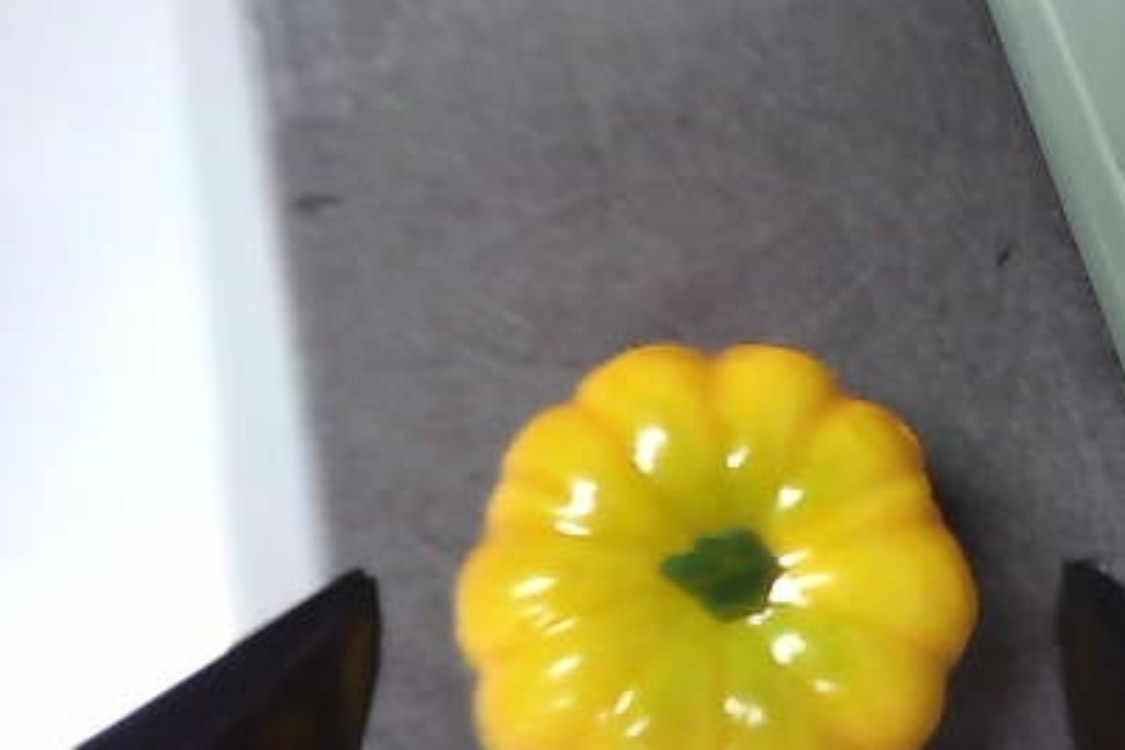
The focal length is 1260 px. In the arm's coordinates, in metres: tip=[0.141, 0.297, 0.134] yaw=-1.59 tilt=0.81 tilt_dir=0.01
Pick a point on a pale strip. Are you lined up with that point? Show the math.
Pale strip: at (26, 342)
Spot straight below the gripper: (733, 696)
Offset right in the image ≈ -0.140 m
Offset up in the image ≈ 0.074 m
Image right, in the arm's axes = (cos(yaw), sin(yaw)) = (cos(-1.59), sin(-1.59)) = (-0.019, -1.000)
Image up, in the arm's axes = (-sin(yaw), cos(yaw)) = (1.000, -0.019)
Move = offset right × image right + offset up × image up = -0.140 × (-0.019, -1.000) + 0.074 × (1.000, -0.019) = (0.077, 0.139) m
Target = tip + move = (0.141, 0.297) + (0.077, 0.139) = (0.218, 0.436) m
Distance to move = √(0.077² + 0.139²) = 0.159 m
Lined up (within 0.02 m)? 0.159 ≥ 0.02, so no
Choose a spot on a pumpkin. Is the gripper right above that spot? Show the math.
Pumpkin: at (715, 597)
Spot straight below the gripper: (733, 696)
Offset right in the image ≈ -0.002 m
Offset up in the image ≈ 0.014 m
Image right, in the arm's axes = (cos(yaw), sin(yaw)) = (cos(-1.59), sin(-1.59)) = (-0.019, -1.000)
Image up, in the arm's axes = (-sin(yaw), cos(yaw)) = (1.000, -0.019)
Move = offset right × image right + offset up × image up = -0.002 × (-0.019, -1.000) + 0.014 × (1.000, -0.019) = (0.014, 0.002) m
Target = tip + move = (0.141, 0.297) + (0.014, 0.002) = (0.155, 0.299) m
Distance to move = √(0.014² + 0.002²) = 0.014 m
Lined up (within 0.02 m)? 0.014 < 0.02, so yes
